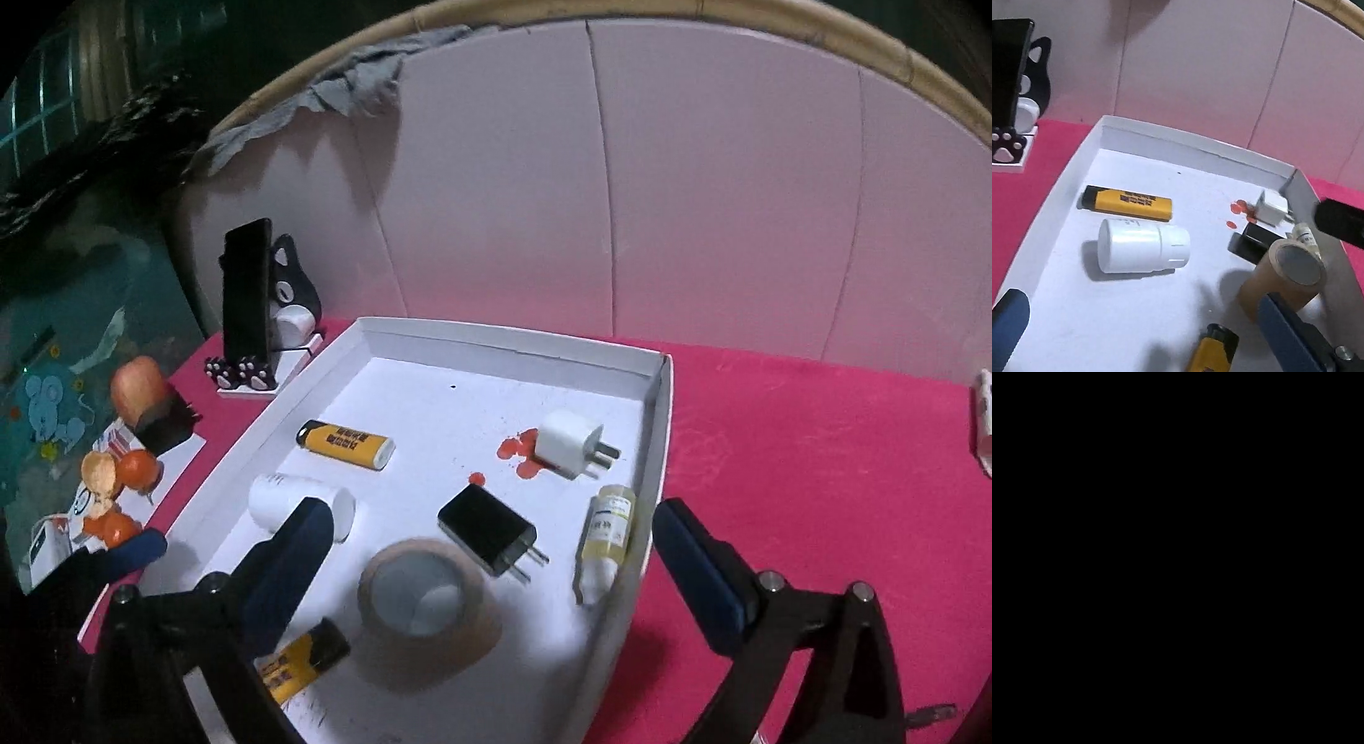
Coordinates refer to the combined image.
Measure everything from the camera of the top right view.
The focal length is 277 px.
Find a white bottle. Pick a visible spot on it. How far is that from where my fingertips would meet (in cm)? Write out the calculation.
Where the fingertips would meet: pixel (1142, 291), depth ≈ 13.1 cm
White bottle: pixel (1141, 249), depth ≈ 17.2 cm
Ahead = object depth - fingertip depth = 17.2 - 13.1 = 4.1 cm
Right of the fingertips ≈ 0.0 cm
Down from the fingertips ≈ -1.6 cm
Straight-line distance = √(ahead² + right² + down²) = √(4.1² + 0.0² + (-1.6)²) = 4.4 cm
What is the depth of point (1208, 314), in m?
0.18
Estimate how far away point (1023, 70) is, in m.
0.24
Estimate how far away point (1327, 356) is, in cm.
6.3
